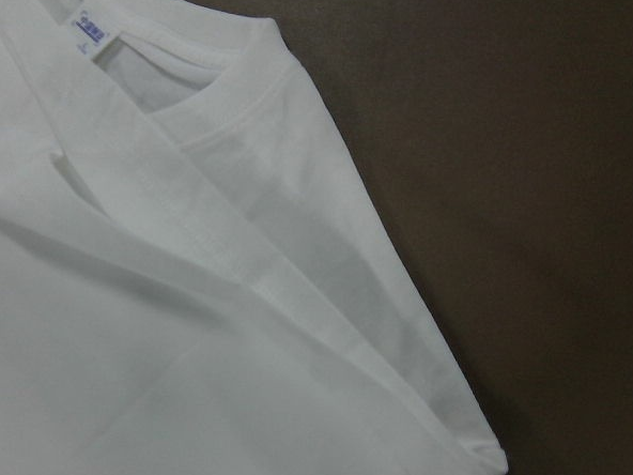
How far from the surface at 14,82 is the surface at 303,103?
Options: 275mm | 161mm | 95mm | 470mm
161mm
How far from the surface at 246,352 is the surface at 179,179?
Options: 177mm | 87mm
87mm
How far from the surface at 204,247 is the surface at 423,18?
Options: 412mm | 139mm | 81mm | 239mm
139mm
Checking: how far is the surface at 429,117 from my camera right now?
Options: 449mm | 208mm
208mm
Give the depth of the surface at 179,179 relative to the camera.
Options: 1014mm | 621mm | 380mm | 233mm
233mm
Can you tell if the surface at 303,103 is more than 400mm away from the camera?
Options: Yes | No
No
Could you check which is nearer to the camera, the surface at 246,352 or the surface at 14,82?
Options: the surface at 246,352 | the surface at 14,82
the surface at 246,352
